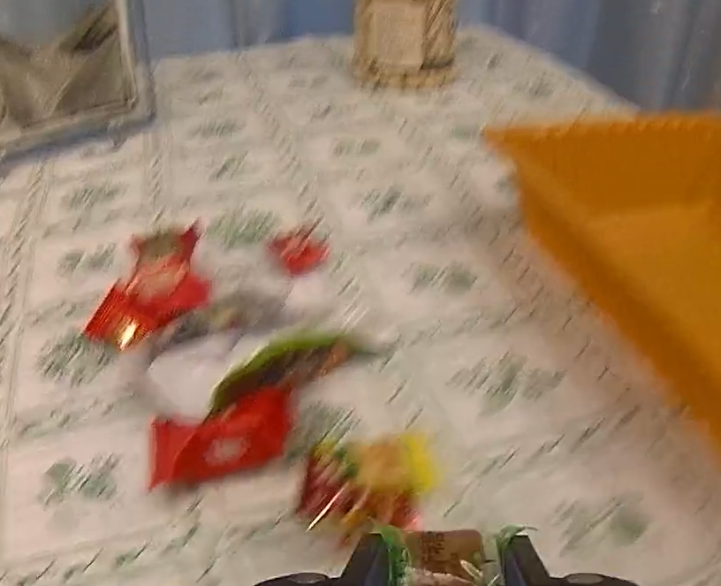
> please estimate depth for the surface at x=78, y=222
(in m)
0.425m
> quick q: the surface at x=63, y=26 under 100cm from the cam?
yes
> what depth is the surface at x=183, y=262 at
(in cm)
35.7cm
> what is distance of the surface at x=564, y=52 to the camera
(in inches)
39.2in
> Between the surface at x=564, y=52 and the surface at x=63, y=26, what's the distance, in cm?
78.0cm
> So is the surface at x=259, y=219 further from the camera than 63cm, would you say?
no
